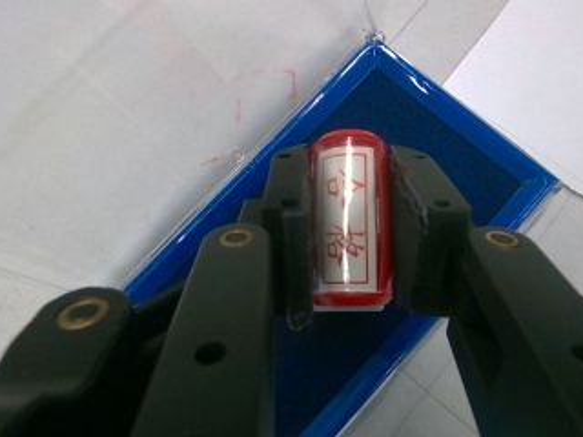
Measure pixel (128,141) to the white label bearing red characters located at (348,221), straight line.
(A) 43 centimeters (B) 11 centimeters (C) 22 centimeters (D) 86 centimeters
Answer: B
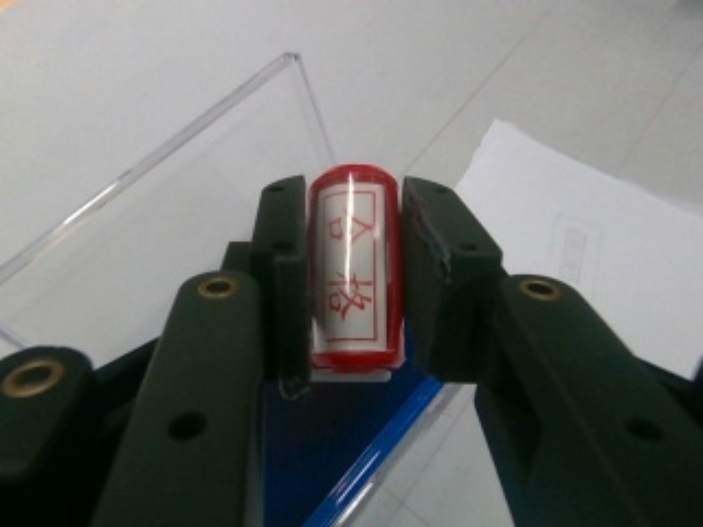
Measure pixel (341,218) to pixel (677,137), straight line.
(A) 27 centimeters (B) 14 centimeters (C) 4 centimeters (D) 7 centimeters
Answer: A
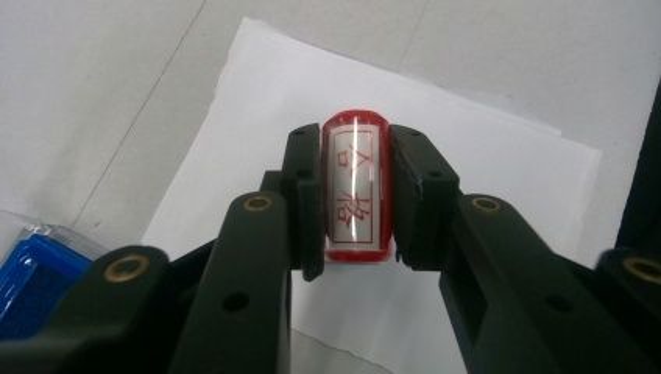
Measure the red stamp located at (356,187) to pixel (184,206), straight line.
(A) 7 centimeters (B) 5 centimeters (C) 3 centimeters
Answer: A
